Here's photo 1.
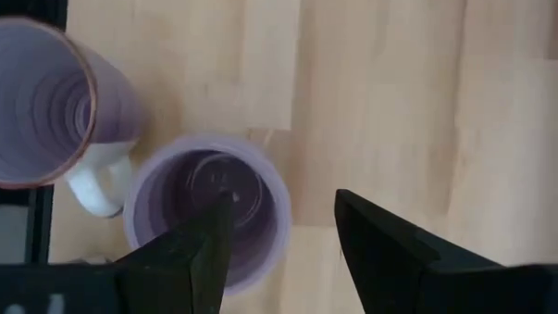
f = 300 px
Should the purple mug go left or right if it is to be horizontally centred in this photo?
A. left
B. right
B. right
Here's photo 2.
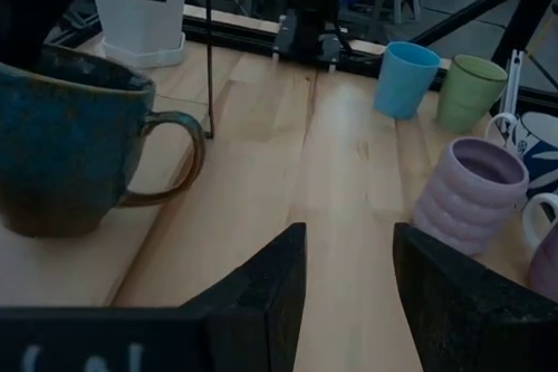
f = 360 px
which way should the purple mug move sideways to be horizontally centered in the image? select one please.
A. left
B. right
A. left
